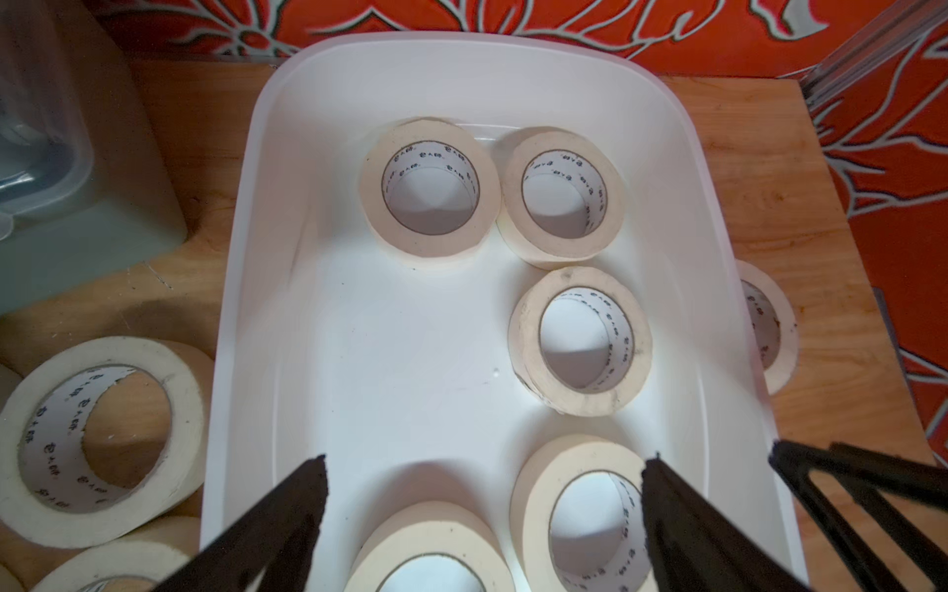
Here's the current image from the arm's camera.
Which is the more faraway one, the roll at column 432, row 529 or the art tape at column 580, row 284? The art tape is farther.
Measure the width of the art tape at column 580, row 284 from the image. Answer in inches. The art tape at column 580, row 284: about 4.5 inches.
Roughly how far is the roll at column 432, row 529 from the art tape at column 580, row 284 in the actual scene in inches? Somewhere around 7.8 inches.
